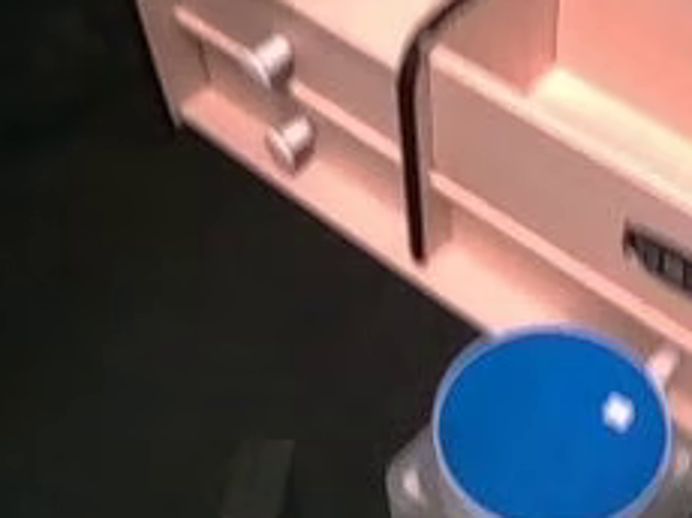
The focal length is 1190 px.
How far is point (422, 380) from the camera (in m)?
0.336
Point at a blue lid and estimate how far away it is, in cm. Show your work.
Location: (552, 420)
Endpoints: (434, 430), (669, 430)
Apparent span = 669 - 434 = 235 px
Real span ≈ 5.2 cm
Distance from the camera = focal length × real span / apparent span = 1190 × 5.2 / 235 = 26.3 cm
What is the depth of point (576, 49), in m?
0.349
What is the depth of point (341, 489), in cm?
31.3
